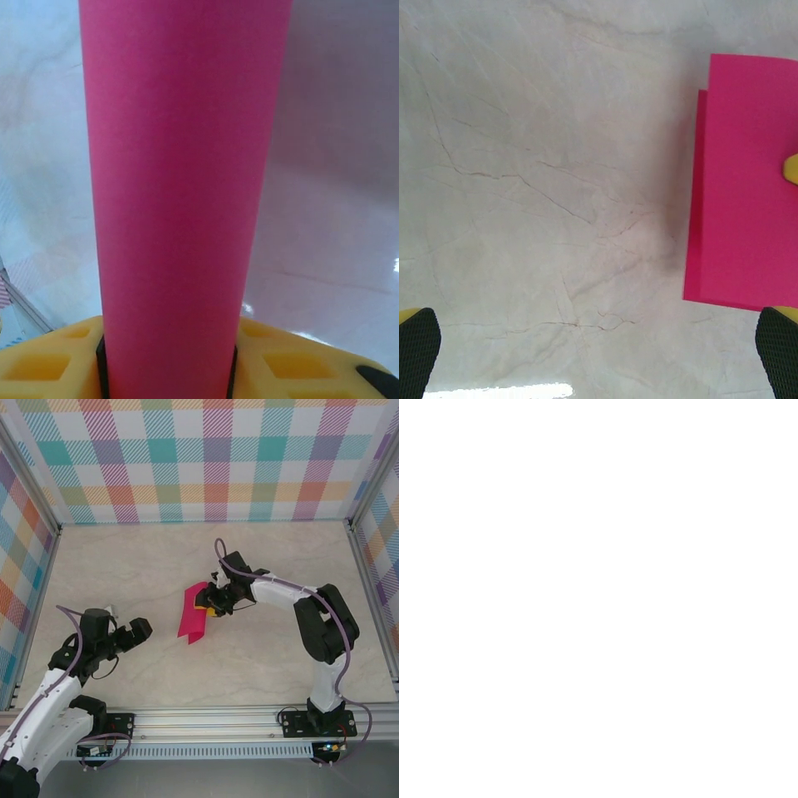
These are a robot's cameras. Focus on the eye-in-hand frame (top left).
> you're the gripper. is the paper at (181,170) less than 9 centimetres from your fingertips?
yes
